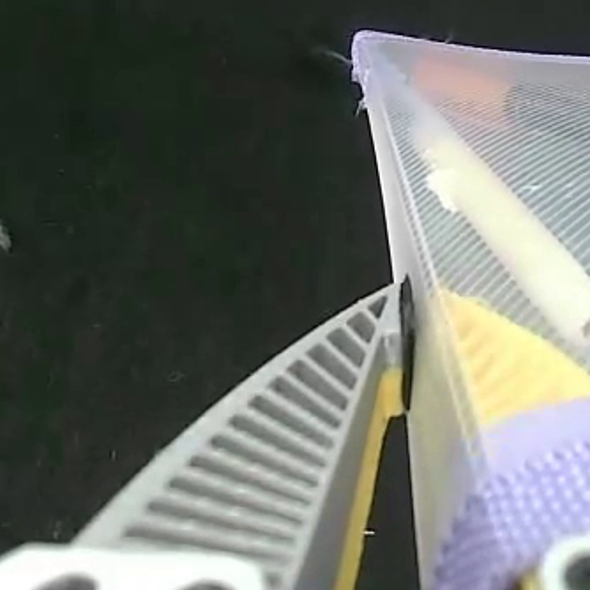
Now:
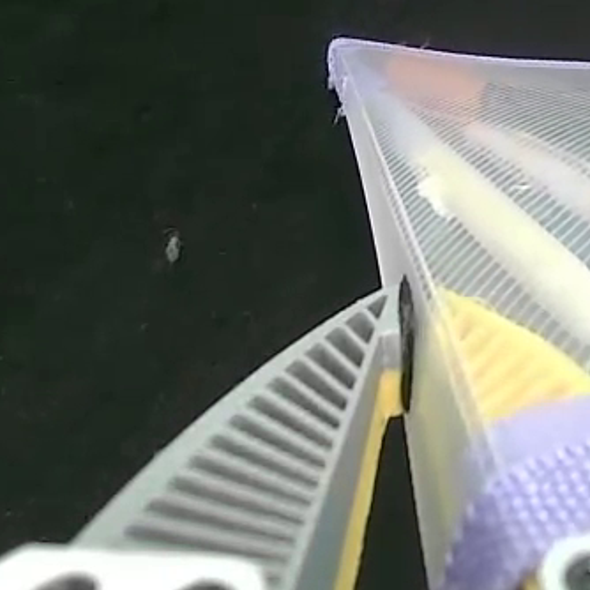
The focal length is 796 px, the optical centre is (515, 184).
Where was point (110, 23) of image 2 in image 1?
out of view
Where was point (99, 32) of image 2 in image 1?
out of view
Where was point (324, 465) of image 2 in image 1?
on the gripper
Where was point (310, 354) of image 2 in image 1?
on the gripper
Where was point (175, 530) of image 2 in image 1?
on the gripper
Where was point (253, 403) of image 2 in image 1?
on the gripper
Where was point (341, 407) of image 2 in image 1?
on the gripper
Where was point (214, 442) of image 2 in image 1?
on the gripper
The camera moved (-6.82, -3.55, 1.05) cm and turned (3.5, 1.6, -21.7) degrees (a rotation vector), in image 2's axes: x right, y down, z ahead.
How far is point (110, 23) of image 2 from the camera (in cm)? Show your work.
In image 1: out of view, so can't triangulate
Depth by eye ~ 29.1 cm
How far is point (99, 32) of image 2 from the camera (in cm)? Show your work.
In image 1: out of view, so can't triangulate
Depth by eye ~ 28.9 cm
